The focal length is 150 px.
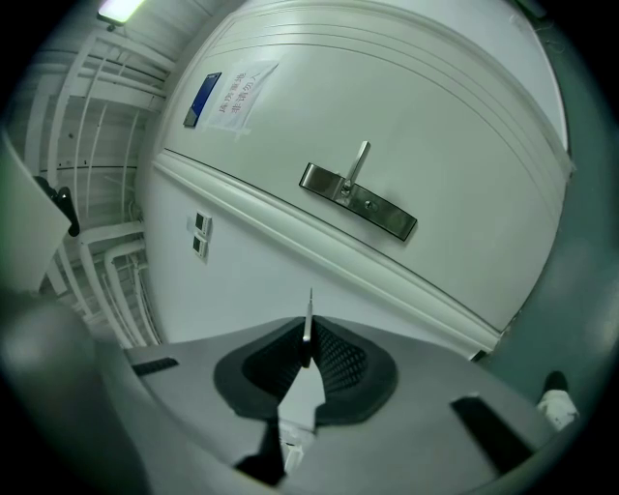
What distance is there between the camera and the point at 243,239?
1.622 feet

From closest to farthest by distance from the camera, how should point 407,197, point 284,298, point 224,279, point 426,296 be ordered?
point 407,197 < point 426,296 < point 284,298 < point 224,279

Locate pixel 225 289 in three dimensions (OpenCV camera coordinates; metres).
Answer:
(-0.378, 0.198, 0.591)

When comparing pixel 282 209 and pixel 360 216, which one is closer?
pixel 360 216

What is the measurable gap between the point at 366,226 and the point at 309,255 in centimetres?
17.8

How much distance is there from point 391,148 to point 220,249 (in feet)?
2.229

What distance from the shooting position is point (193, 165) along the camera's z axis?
0.479 meters

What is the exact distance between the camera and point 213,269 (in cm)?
58.2

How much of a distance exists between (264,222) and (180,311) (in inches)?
43.76

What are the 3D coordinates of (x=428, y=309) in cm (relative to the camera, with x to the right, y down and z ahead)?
(37.9, 20.5, 36.6)

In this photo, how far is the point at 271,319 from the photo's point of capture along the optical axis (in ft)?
1.828

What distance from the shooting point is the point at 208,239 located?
547 mm

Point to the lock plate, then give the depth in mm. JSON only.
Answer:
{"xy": [358, 202], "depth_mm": 360}

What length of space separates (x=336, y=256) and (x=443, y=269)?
33.2 cm

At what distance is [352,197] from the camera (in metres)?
0.360

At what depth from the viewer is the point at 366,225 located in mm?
379

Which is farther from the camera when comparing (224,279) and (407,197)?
(224,279)

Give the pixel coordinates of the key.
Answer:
(309, 315)

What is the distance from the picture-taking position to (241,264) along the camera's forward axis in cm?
52.6
